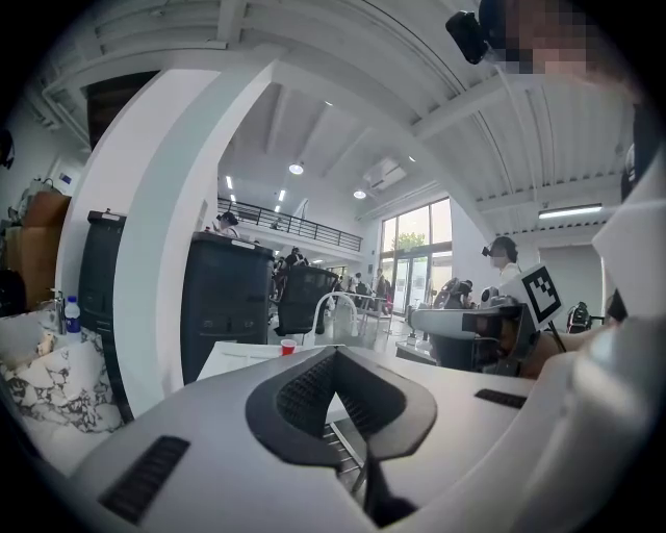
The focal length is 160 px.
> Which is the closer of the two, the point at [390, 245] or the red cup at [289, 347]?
the red cup at [289, 347]
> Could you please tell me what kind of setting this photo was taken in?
A large, bright indoor workspace
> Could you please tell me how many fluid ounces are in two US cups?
16 fluid ounces
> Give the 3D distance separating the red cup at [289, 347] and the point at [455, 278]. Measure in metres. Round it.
3.3 metres
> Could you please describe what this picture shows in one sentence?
A fisheye view from a gripper shows a bright, white-walled indoor space with black and white gripper jaws in the foreground, a small red cup, large dark bins, a bottle with a blue label, and several people working in the background.
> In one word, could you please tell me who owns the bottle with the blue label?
Unknown
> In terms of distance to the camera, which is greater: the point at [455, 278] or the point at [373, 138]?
the point at [373, 138]
